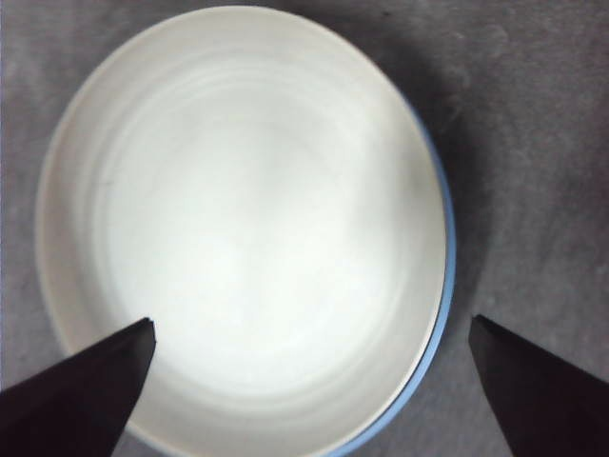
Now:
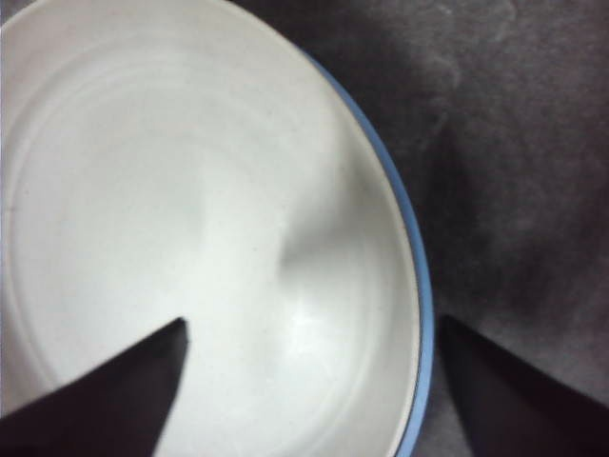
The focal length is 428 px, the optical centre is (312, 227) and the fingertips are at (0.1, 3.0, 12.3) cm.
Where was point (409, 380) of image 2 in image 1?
[436, 293]
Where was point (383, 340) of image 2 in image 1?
[414, 271]
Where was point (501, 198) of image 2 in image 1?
[499, 165]
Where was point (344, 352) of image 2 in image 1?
[384, 286]
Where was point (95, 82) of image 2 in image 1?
[194, 81]
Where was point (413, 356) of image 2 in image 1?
[440, 276]
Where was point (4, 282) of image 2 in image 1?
[93, 243]
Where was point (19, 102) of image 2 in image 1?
[128, 97]
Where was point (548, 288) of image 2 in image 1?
[534, 229]
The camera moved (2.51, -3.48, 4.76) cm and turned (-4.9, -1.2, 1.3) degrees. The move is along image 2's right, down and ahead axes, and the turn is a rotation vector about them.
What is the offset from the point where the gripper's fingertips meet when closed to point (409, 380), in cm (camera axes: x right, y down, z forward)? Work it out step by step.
Match in image 1: (436, 293)
Lens distortion: small
With the camera's turn undone = (436, 293) rotated by (4.9, 1.2, -1.3) degrees = (446, 253)
Parallax in y = 253 - 380 = -127 px
Pixels from centre = 253 - 227 = 26 px
Depth = (focal length × move down - pixels from centre × move ahead) / parallax = (428 × (-3.48) - 26 × 4.76) / (-127) = (-1489.44 - 123.76) / (-127) = -1613.2 / (-127) = 12.7 cm
Right of the camera = (x - centre x) × depth / focal length = (409 - 312) × 12.7 / 428 = 2.9 cm
Down from the camera = (y - centre y) × depth / focal length = (380 - 227) × 12.7 / 428 = 4.5 cm
From the fingertips = (right, down, depth) - fingertips = (2.9, 4.5, 12.7) - (0.1, 3.0, 12.3) = (2.8, 1.5, 0.4) cm
If I closed now, would that point be between the fingertips? maybe
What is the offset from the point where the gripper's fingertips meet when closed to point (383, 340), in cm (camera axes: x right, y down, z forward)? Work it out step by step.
Match in image 1: (414, 271)
Lens distortion: small
With the camera's turn undone = (414, 271) rotated by (4.9, 1.2, -1.3) degrees = (424, 232)
Parallax in y = 232 - 340 = -108 px
Pixels from centre = 232 - 227 = 5 px
Depth = (focal length × move down - pixels from centre × move ahead) / parallax = (428 × (-3.48) - 5 × 4.76) / (-108) = (-1489.44 - 23.8) / (-108) = -1513.24 / (-108) = 14.0 cm
Right of the camera = (x - centre x) × depth / focal length = (383 - 312) × 14.0 / 428 = 2.3 cm
Down from the camera = (y - centre y) × depth / focal length = (340 - 227) × 14.0 / 428 = 3.7 cm
From the fingertips = (right, down, depth) - fingertips = (2.3, 3.7, 14.0) - (0.1, 3.0, 12.3) = (2.2, 0.7, 1.7) cm
If I closed now, would that point be between the fingertips? maybe
